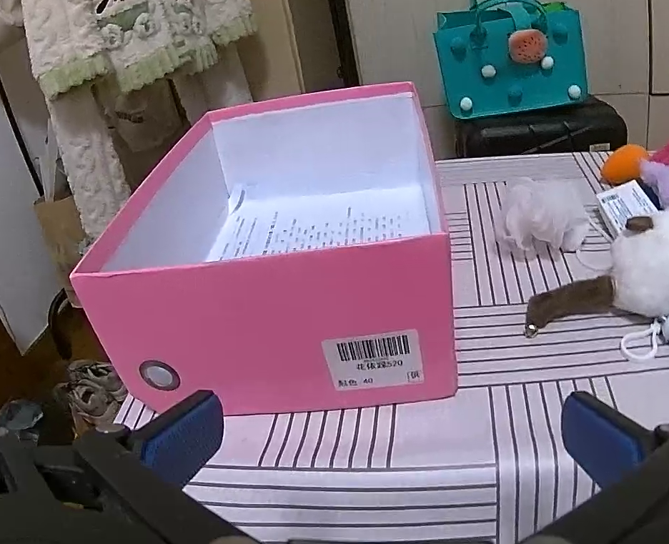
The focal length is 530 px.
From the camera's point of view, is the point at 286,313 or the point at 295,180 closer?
the point at 286,313

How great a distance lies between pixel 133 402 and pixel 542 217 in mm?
318

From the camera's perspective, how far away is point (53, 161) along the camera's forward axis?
4.371 feet

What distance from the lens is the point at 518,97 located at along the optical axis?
39.00 inches

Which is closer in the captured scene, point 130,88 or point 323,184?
point 323,184

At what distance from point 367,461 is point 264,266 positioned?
0.12 m

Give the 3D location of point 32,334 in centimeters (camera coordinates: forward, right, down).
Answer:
(140.9, -91.0, 18.4)

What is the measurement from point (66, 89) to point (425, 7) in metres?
0.76

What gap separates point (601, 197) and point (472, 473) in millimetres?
284

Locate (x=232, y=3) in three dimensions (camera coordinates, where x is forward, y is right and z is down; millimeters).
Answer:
(1083, -241, -603)

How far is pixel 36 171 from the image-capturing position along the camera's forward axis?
54.40 inches

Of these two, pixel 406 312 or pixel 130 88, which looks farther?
pixel 130 88

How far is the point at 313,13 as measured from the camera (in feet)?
4.28

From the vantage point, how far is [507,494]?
0.25m

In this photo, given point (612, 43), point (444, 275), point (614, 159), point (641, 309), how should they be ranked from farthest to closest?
point (612, 43), point (614, 159), point (641, 309), point (444, 275)

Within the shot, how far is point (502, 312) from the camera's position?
35.3 cm

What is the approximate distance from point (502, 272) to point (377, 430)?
0.17 m

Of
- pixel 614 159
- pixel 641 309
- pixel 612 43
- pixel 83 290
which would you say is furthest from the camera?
pixel 612 43

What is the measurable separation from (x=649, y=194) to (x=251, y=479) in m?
0.40

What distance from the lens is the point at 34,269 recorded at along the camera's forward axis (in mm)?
1415

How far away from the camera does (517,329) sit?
13.22 inches

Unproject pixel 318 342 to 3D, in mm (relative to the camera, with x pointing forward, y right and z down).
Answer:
(275, -9, 37)

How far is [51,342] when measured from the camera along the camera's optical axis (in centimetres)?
148.6
